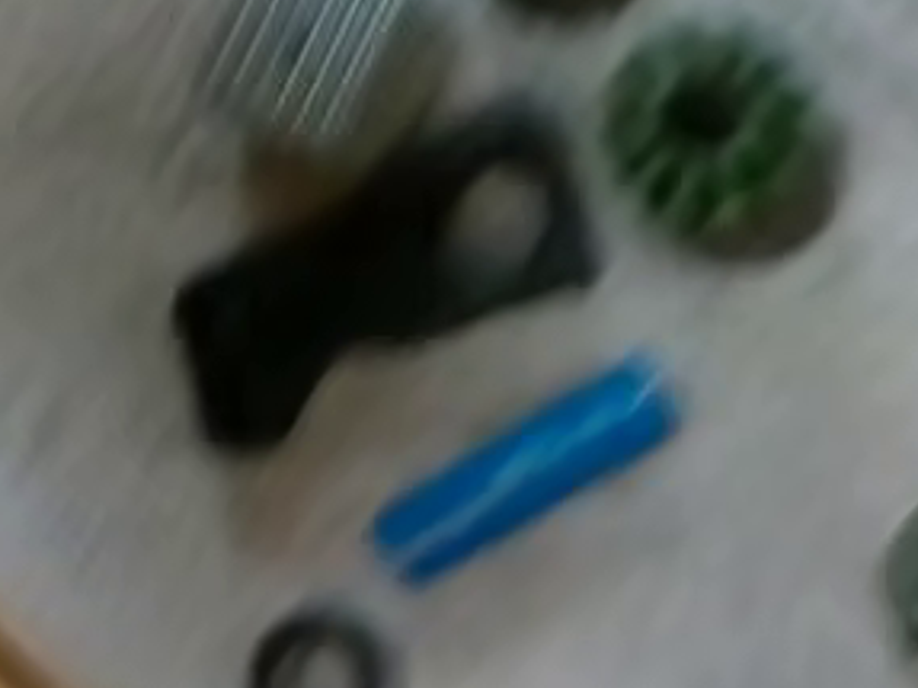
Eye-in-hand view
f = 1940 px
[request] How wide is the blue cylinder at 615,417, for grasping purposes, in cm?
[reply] around 1.8 centimeters
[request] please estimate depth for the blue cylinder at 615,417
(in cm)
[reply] around 37.9 centimeters
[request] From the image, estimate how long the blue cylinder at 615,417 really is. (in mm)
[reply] around 66 millimeters
